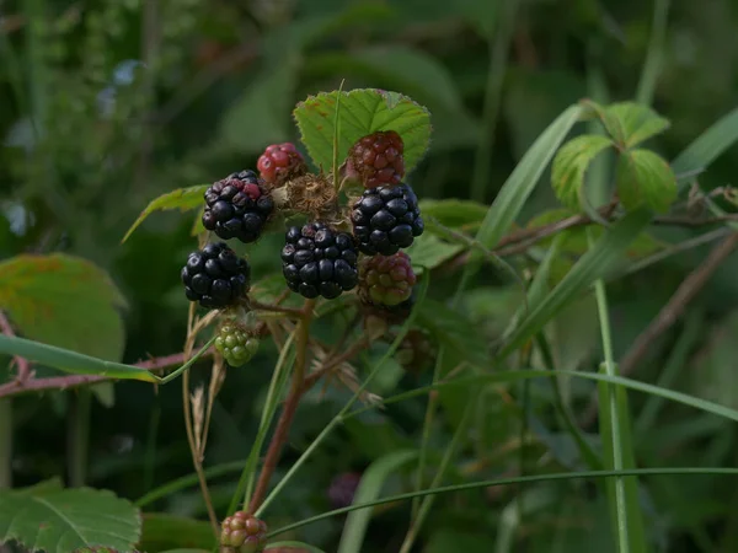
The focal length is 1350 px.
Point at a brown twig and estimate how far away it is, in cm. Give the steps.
Location: (285, 411)
Edge pixels: (253, 511), (313, 300)
Apparent span = sqrt((313 - 253)**2 + (511 - 300)**2) = 219 px
True span ~ 5.7 cm
Distance from the camera = focal length * true span / apparent span = 1350 * 5.7 / 219 = 35.1 cm
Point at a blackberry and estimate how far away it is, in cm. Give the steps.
Location: (319, 261)
Edge pixels: (285, 239), (356, 284)
Apparent span = sqrt((356 - 285)**2 + (284 - 239)**2) = 84 px
True span ~ 2.0 cm
Distance from the camera = focal length * true span / apparent span = 1350 * 2.0 / 84 = 32.1 cm
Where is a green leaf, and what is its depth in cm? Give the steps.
Location: (581, 277)
Edge pixels: (498, 358), (647, 211)
Apparent span = sqrt((647 - 498)**2 + (358 - 211)**2) = 209 px
True span ~ 5.9 cm
Distance from the camera = focal length * true span / apparent span = 1350 * 5.9 / 209 = 38.1 cm
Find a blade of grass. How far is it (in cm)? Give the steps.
Location: (353, 398)
Edge pixels: (257, 516), (429, 273)
Apparent span = sqrt((429 - 257)**2 + (516 - 273)**2) = 298 px
True span ~ 7.8 cm
Distance from the camera = focal length * true span / apparent span = 1350 * 7.8 / 298 = 35.3 cm
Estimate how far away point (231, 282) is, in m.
0.328
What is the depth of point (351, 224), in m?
0.332
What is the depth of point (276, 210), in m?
0.337
